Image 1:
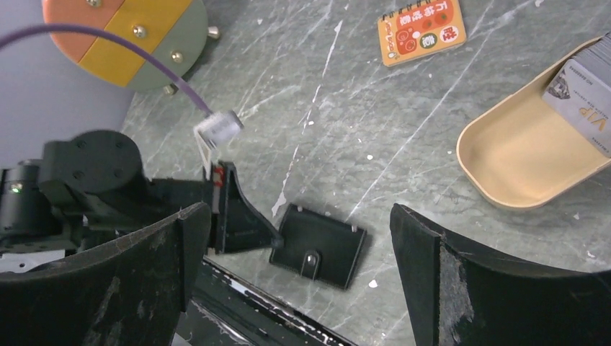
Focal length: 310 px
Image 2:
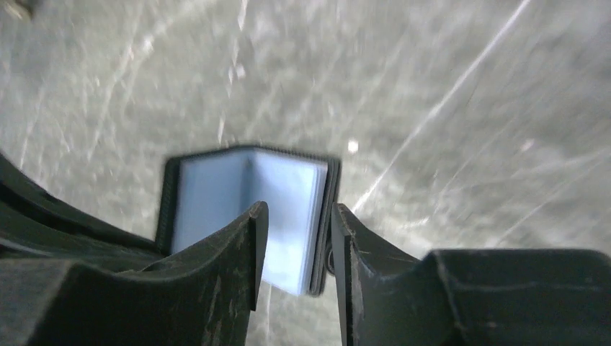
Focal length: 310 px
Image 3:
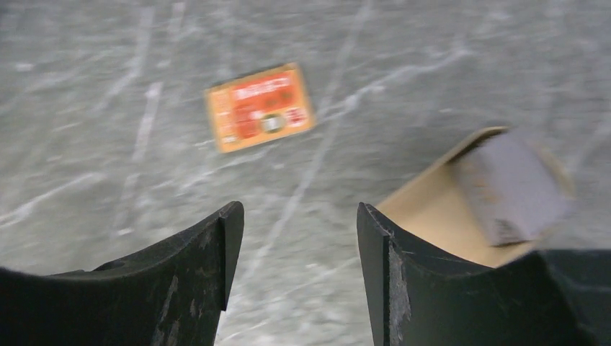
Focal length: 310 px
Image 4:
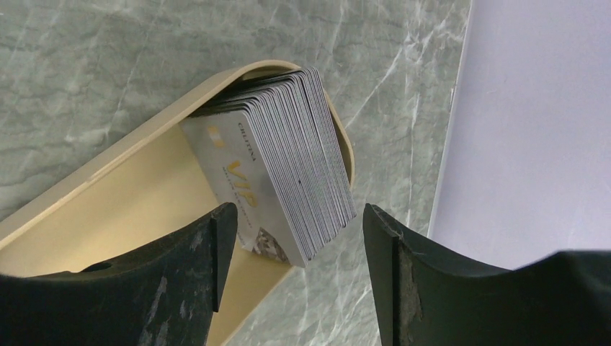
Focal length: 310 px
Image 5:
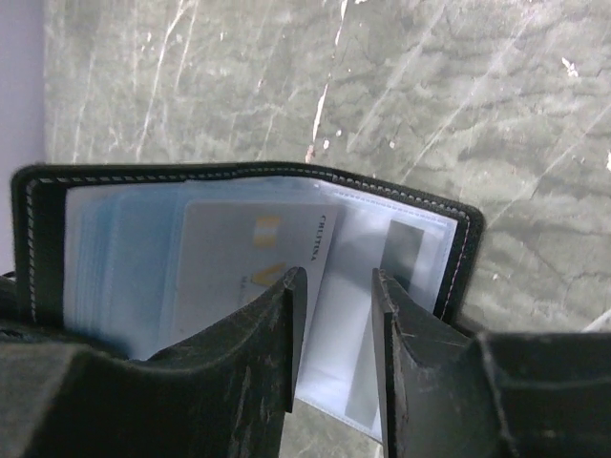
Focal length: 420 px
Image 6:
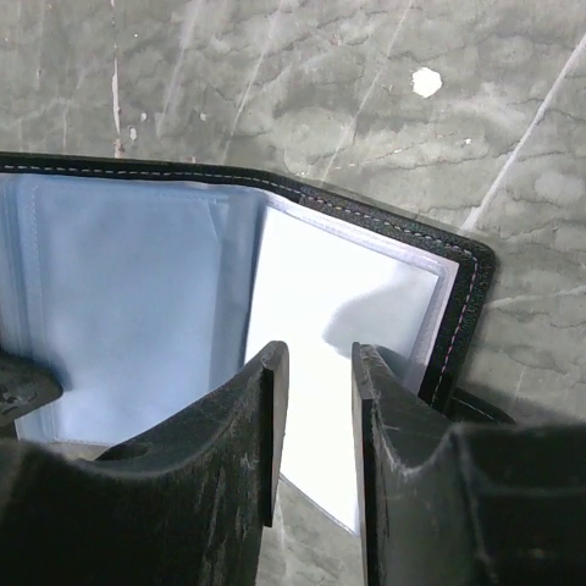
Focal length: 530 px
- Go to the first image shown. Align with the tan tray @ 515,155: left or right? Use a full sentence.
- Relative to the end effector, the tan tray @ 515,155 falls on the right.
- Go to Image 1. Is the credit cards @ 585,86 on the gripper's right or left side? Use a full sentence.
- To bring the tool in line with the credit cards @ 585,86, nudge it right.
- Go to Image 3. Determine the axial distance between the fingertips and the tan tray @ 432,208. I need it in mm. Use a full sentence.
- Counting only the direction the gripper points, the tan tray @ 432,208 is ahead of the jaw tips by 92 millimetres.
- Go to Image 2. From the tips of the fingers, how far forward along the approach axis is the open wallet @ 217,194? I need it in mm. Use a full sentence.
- For the fingertips to be even with the open wallet @ 217,194, the arm must advance 42 millimetres.
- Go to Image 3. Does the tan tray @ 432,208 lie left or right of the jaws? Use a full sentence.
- Relative to the end effector, the tan tray @ 432,208 falls on the right.
